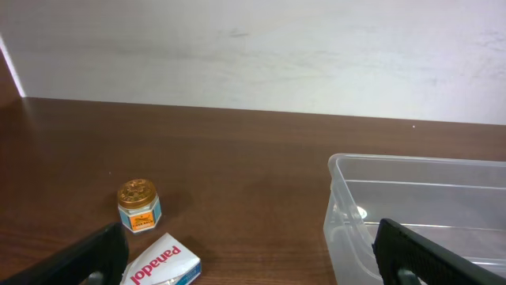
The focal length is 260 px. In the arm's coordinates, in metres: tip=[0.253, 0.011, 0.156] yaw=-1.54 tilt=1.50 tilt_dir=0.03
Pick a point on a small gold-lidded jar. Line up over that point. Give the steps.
Small gold-lidded jar: pixel (139, 209)
Going straight down, the gripper lands: below the picture
Offset right in the picture ≈ -0.113 m
Offset up in the picture ≈ 0.135 m
Picture right, in the arm's axes = (cos(yaw), sin(yaw)) = (cos(-1.54), sin(-1.54)) = (0.031, -1.000)
Picture up, in the arm's axes = (-sin(yaw), cos(yaw)) = (1.000, 0.031)
Move = offset right × picture right + offset up × picture up = -0.113 × (0.031, -1.000) + 0.135 × (1.000, 0.031) = (0.131, 0.117) m
New position = tip + move = (0.253, 0.011) + (0.131, 0.117) = (0.384, 0.128) m
Distance to move = √(0.131² + 0.117²) = 0.176 m
Lined up before moving (within 0.02 m)? 0.176 ≥ 0.02, so no
